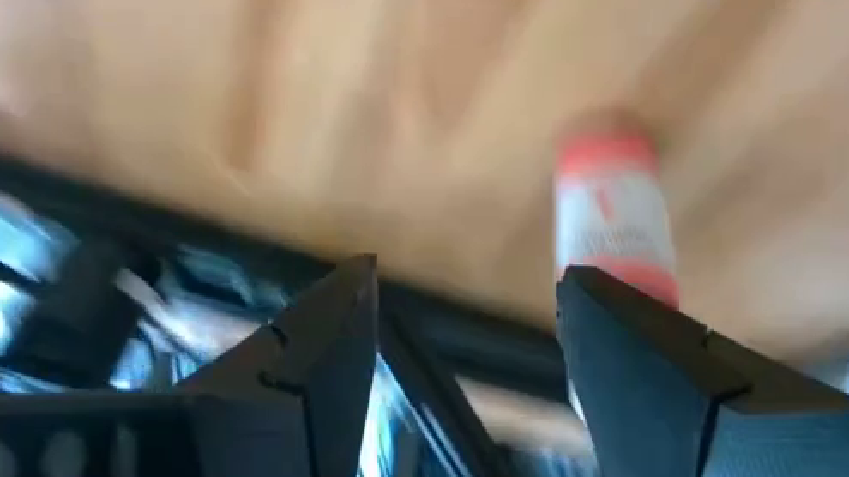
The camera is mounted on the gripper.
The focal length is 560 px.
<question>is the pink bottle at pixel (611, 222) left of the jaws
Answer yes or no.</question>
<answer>No.</answer>
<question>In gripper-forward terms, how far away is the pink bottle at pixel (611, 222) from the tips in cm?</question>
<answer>7</answer>
